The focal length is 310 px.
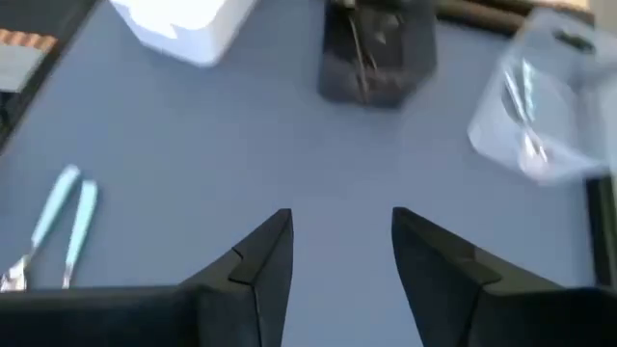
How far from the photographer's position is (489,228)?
0.379m

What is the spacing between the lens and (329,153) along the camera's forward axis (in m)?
0.395

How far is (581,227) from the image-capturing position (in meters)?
0.389

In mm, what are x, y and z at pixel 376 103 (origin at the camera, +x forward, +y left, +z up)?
(415, -90, 91)

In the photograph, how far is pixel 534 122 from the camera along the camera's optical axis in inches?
17.16

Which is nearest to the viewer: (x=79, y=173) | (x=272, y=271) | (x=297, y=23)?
(x=272, y=271)

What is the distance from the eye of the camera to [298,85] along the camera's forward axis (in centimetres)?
42.6

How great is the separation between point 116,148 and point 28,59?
17.7 centimetres

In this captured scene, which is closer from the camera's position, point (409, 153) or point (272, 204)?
point (272, 204)

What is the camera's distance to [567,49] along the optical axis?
43.5cm

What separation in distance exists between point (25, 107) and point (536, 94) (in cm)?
68.1

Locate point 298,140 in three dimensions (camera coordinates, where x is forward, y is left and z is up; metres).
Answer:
(0.398, 0.013, 0.040)

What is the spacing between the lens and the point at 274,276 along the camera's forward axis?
0.075m

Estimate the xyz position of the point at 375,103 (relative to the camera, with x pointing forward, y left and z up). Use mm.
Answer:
(415, -88, 91)

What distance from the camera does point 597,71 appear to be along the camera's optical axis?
0.433m

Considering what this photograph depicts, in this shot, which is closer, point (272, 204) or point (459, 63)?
point (272, 204)

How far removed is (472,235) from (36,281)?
0.479 metres

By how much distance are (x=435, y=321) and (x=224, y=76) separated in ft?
1.337

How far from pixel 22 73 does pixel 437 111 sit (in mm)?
539

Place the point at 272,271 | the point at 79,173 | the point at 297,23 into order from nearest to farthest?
the point at 272,271 → the point at 79,173 → the point at 297,23

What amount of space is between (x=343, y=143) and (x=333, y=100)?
0.063 m

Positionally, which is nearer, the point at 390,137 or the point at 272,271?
the point at 272,271

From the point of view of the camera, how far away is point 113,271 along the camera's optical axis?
0.328m
